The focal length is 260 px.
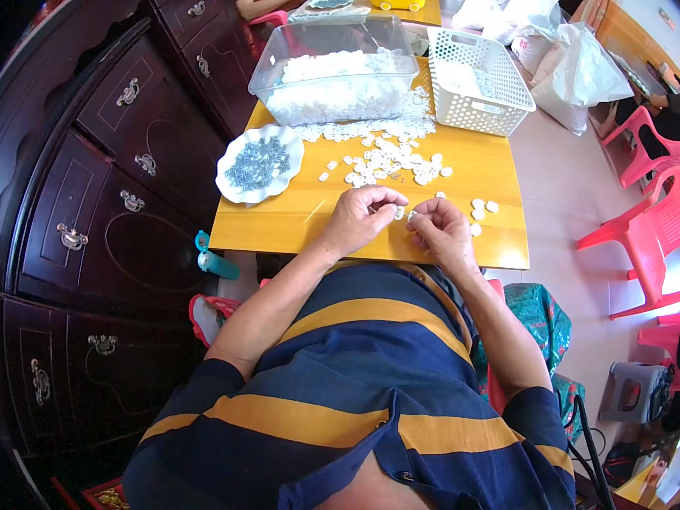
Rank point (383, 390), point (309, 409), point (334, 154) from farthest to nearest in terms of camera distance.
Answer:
point (334, 154)
point (383, 390)
point (309, 409)

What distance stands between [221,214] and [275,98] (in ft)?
0.832

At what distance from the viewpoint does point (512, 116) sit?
1.244 ft

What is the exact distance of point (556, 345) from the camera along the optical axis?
0.510 metres

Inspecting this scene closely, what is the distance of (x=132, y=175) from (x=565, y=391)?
1308 millimetres

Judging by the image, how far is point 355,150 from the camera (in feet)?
1.557

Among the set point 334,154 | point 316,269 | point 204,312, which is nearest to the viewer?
point 316,269

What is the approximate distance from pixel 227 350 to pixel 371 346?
0.199 metres

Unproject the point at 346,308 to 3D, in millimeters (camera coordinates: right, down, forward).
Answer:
(8, 68, 326)

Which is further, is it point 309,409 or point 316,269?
point 316,269

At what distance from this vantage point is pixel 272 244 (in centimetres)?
44.4

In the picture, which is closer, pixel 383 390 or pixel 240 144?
pixel 383 390

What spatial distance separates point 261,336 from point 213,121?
754 millimetres

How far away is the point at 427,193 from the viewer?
432mm

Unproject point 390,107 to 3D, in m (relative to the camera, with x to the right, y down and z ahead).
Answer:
(0.093, -0.285, 0.443)

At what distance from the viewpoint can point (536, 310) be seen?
55.8cm

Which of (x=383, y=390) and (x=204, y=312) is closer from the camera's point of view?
(x=383, y=390)

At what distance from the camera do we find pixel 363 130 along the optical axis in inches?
19.05

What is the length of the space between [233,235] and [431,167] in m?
0.387

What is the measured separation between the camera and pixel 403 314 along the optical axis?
314 millimetres

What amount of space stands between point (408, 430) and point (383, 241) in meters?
0.301

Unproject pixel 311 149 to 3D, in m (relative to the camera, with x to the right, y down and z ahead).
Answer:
(-0.060, -0.211, 0.494)

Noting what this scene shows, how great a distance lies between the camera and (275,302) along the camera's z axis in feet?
1.137
